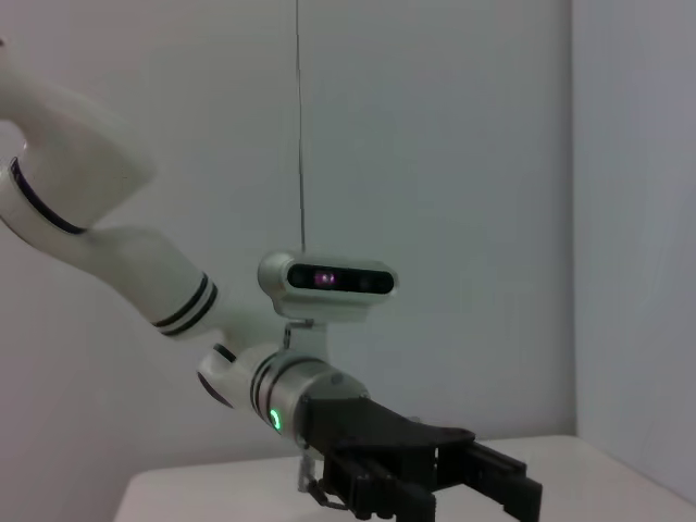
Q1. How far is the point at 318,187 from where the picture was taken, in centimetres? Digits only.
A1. 79.6

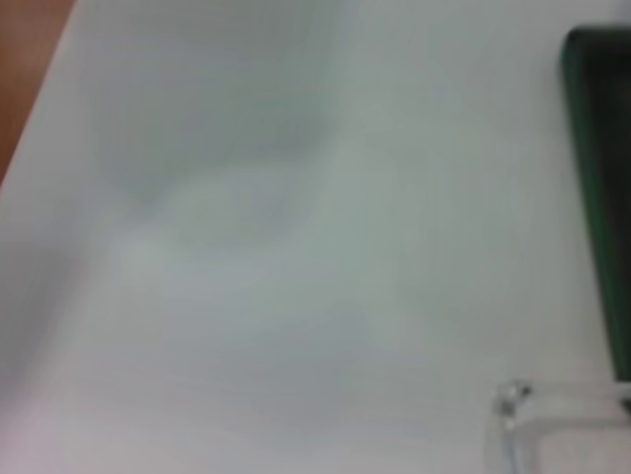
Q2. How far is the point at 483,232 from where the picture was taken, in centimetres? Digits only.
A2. 31.6

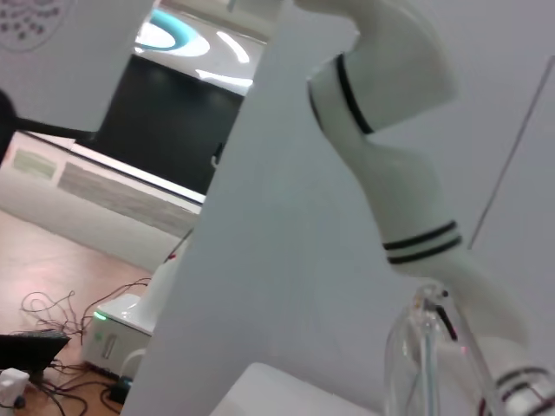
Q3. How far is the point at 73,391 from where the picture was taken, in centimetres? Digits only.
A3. 161.9

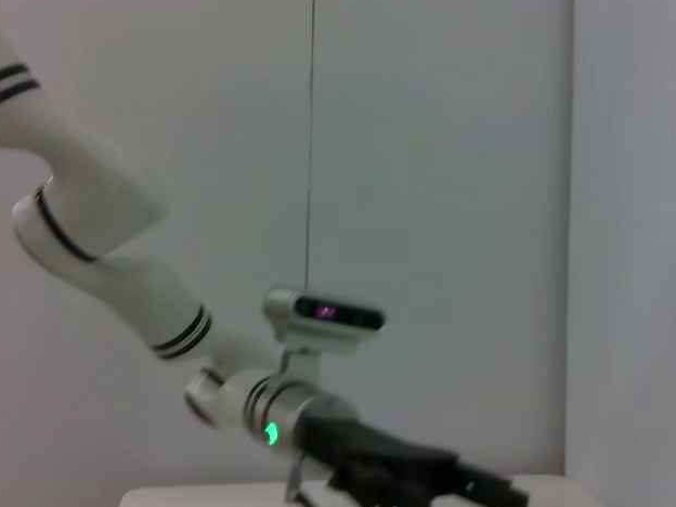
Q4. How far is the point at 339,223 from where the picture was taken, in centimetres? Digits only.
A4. 82.6

